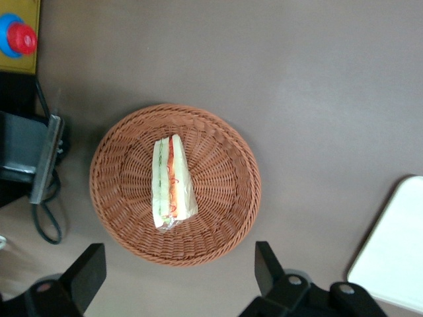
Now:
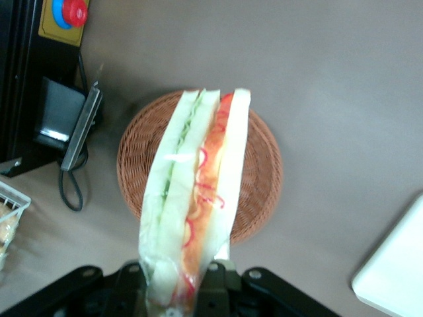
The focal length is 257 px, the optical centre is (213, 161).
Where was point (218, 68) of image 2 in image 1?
[182, 79]
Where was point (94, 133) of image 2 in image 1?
[64, 160]
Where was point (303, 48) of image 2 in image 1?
[265, 50]
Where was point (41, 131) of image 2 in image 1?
[5, 166]
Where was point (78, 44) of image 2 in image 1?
[33, 71]
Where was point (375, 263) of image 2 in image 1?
[367, 256]
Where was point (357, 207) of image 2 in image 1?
[342, 202]
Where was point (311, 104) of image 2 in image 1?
[281, 104]
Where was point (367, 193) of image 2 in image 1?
[349, 187]
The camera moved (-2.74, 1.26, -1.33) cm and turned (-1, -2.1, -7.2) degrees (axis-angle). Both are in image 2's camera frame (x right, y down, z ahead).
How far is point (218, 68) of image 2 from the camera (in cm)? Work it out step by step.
Same point in image 1: (182, 79)
Lens distortion: small
Without the rotation = (182, 79) rotated by (1, 2.1, 7.2) degrees = (202, 72)
Shift in x = 202 - 218 = -16 px
Pixels from centre = 202 - 213 = -11 px
Depth = (focal length * move right - pixels from centre * move ahead) / shift = (257 * (-2.74) - (-11) * (-1.33)) / (-16) = (-704.18 - 14.63) / (-16) = -718.81 / (-16) = 44.9 cm
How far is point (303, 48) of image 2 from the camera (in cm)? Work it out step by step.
Same point in image 1: (265, 50)
Lens distortion: small
Without the rotation = (265, 50) rotated by (1, 2.1, 7.2) degrees = (289, 52)
Shift in x = 289 - 303 = -14 px
Pixels from centre = 289 - 213 = 76 px
Depth = (focal length * move right - pixels from centre * move ahead) / shift = (257 * (-2.74) - 76 * (-1.33)) / (-14) = (-704.18 - (-101.08)) / (-14) = -603.1 / (-14) = 43.1 cm
